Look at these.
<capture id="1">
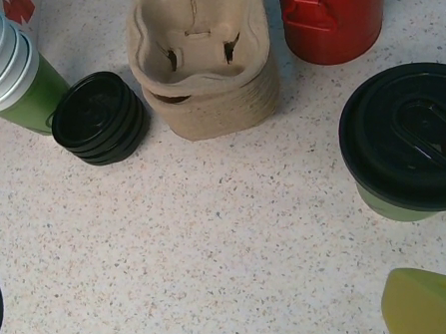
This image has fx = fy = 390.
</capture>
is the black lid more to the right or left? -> right
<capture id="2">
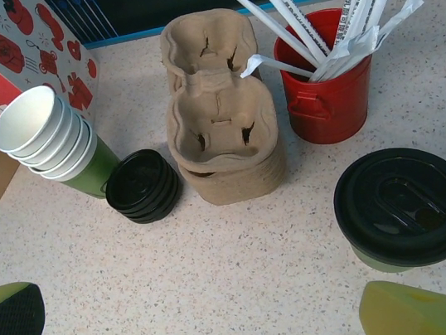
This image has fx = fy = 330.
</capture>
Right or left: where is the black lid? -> right
